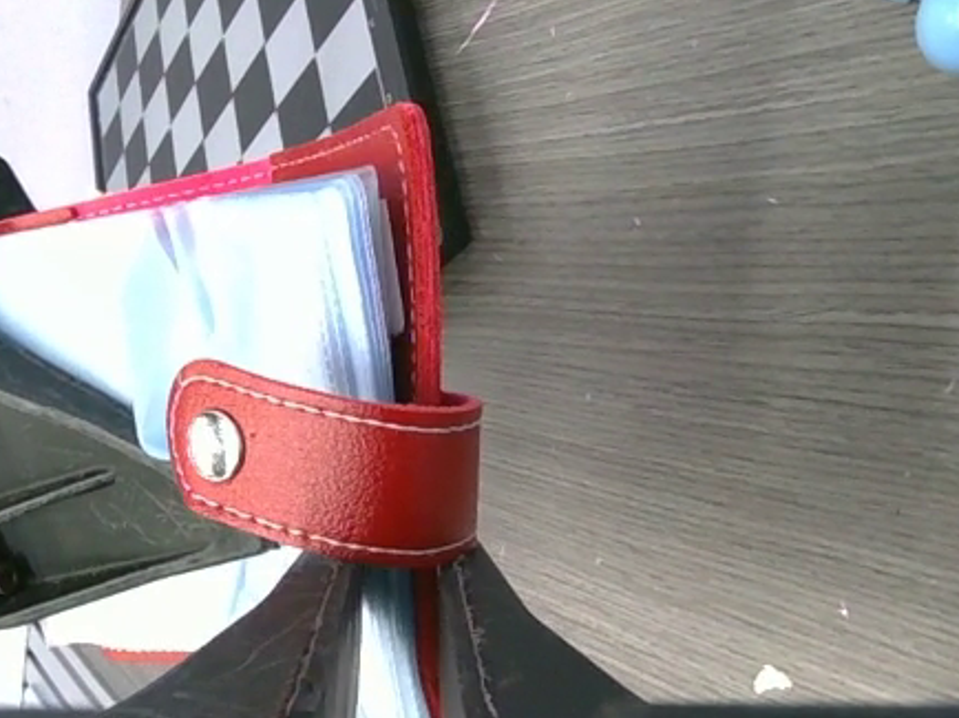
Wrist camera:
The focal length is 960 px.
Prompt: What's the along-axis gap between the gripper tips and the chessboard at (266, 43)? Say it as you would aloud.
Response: thirty-three centimetres

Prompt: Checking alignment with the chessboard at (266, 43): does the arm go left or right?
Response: left

